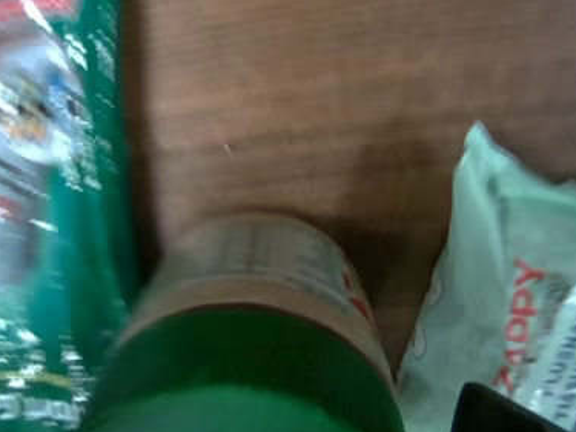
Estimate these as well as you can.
Point (526,34) — depth in inches? A rough figure will do.
5
Point (518,226) — depth in inches? A rough figure will do.
5
Point (456,259) — depth in inches? A rough figure will do.
5
Point (99,197) — depth in inches? A rough figure will do.
5
Point (398,378) — depth in inches? A rough figure will do.
6
